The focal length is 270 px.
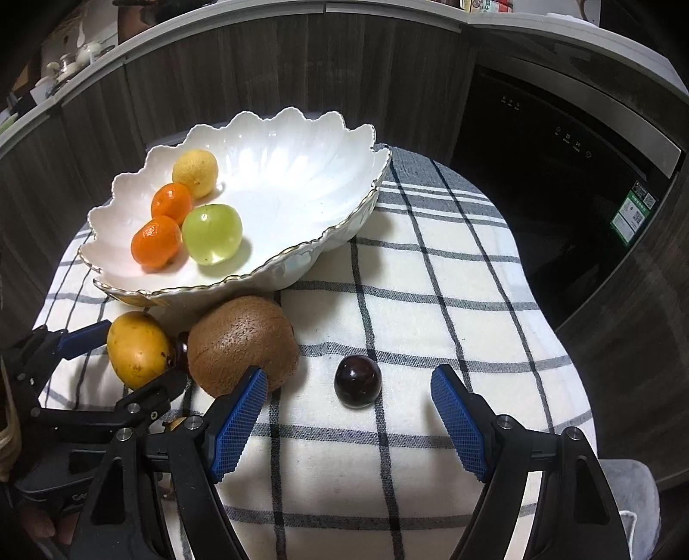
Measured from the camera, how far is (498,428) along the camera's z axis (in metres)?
0.068

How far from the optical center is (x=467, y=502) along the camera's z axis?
0.106m

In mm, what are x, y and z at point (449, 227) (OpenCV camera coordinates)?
(100, -68, 243)

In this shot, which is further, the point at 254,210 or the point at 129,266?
the point at 254,210

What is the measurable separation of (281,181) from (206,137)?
4.83 inches

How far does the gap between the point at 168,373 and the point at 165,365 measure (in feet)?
0.036

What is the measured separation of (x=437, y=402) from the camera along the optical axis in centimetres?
10.7

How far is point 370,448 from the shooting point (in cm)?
12.9

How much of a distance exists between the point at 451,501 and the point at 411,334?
4.43 inches

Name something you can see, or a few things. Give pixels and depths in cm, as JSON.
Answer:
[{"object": "yellow mango", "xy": [138, 346], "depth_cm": 12.0}, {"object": "dark plum", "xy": [356, 381], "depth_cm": 13.2}, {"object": "brown kiwi", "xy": [241, 343], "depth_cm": 11.6}, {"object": "white scalloped bowl", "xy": [301, 172], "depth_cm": 26.7}, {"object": "checked cloth", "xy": [431, 281], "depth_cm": 20.1}]

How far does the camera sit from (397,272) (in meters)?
0.205

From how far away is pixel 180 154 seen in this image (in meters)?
0.239

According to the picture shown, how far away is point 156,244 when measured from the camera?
163 millimetres

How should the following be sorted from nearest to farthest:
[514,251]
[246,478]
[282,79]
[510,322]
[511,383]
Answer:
1. [246,478]
2. [511,383]
3. [510,322]
4. [514,251]
5. [282,79]

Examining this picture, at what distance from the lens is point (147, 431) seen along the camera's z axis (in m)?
0.085

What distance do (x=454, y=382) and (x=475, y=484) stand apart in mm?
83

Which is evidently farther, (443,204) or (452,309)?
(443,204)

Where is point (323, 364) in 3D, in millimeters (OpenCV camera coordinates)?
(-15, 42, 159)
